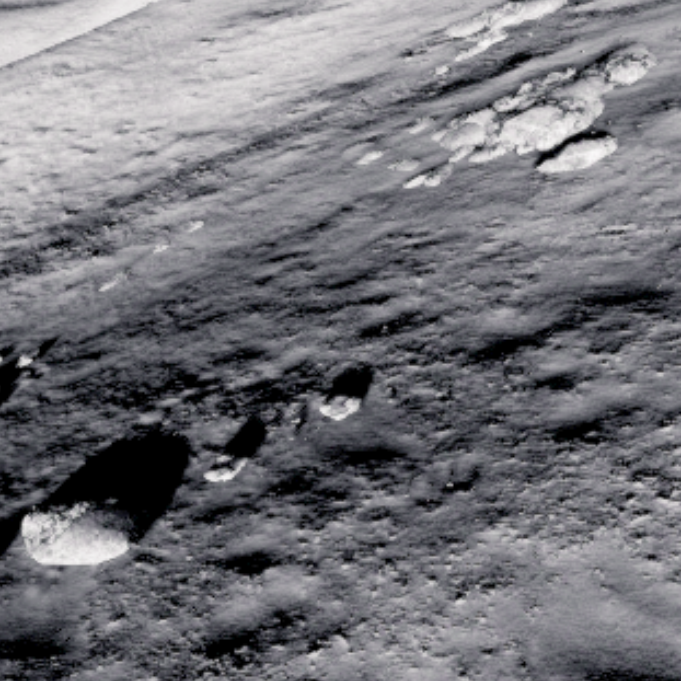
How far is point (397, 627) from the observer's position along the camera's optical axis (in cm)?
566

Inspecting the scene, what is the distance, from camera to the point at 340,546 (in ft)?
22.4

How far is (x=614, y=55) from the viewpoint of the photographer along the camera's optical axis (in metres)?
17.1

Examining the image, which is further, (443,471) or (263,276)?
(263,276)

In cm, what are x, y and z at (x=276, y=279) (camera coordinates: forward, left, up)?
(1427, 123, 107)

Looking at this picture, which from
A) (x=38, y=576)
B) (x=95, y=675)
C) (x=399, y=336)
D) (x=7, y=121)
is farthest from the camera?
(x=7, y=121)

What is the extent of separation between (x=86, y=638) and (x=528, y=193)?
10389 millimetres

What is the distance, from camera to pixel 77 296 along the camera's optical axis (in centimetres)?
1845

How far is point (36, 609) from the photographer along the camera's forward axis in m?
7.39

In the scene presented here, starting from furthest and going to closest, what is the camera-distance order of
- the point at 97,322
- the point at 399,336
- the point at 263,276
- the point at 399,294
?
1. the point at 97,322
2. the point at 263,276
3. the point at 399,294
4. the point at 399,336

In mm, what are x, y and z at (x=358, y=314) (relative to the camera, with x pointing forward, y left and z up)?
(11543, -287, 333)

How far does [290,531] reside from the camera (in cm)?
729

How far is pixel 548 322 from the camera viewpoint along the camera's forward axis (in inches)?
373

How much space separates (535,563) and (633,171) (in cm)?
875

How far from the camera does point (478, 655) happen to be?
17.1 feet

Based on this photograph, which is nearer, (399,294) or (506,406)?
(506,406)

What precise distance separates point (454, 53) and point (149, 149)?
12.4 m

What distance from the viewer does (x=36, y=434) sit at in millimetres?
11697

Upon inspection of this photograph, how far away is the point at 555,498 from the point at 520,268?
5.29m

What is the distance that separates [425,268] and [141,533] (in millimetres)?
6634

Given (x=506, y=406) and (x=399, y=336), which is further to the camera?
(x=399, y=336)

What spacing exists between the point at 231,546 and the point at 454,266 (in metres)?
6.44

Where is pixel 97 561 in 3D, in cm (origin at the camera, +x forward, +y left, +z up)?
(764, 275, -251)
